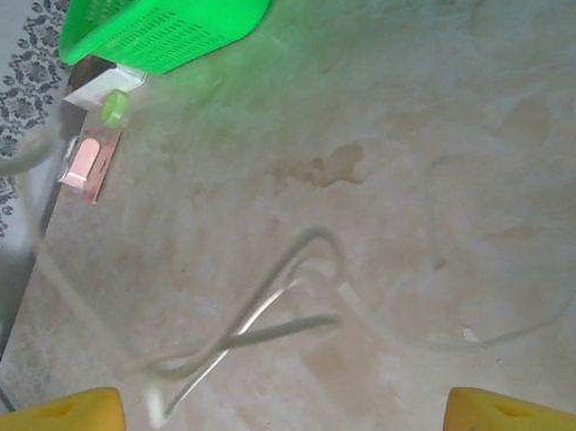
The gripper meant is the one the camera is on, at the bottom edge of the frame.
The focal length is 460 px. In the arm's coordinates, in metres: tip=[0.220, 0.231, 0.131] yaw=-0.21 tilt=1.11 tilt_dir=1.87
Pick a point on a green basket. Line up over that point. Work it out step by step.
Green basket: at (147, 14)
Spot straight below the gripper: (508, 427)
Gap right in the image ~ -0.175 m
Gap up in the image ~ 0.304 m
Image right, in the arm's axes = (cos(yaw), sin(yaw)) = (cos(-0.21), sin(-0.21)) = (0.978, -0.208)
Image up, in the arm's axes = (-sin(yaw), cos(yaw)) = (0.208, 0.978)
Move = gap right * image right + gap up * image up = -0.175 * (0.978, -0.208) + 0.304 * (0.208, 0.978) = (-0.108, 0.334) m
Goal = tip + move = (0.220, 0.231) + (-0.108, 0.334) = (0.112, 0.565) m
Distance to move = sqrt((-0.108)**2 + 0.334**2) = 0.351 m
Lined up before moving (within 0.02 m)? 0.351 >= 0.02, so no
